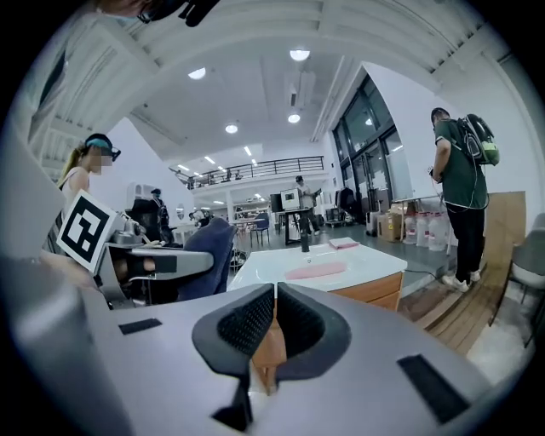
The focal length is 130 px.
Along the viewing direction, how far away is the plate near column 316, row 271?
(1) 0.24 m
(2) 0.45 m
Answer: (2) 0.45 m
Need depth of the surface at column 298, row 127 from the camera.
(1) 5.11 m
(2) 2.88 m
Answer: (1) 5.11 m
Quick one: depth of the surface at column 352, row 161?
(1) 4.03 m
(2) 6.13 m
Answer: (1) 4.03 m
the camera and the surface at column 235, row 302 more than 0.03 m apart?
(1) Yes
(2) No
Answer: (1) Yes
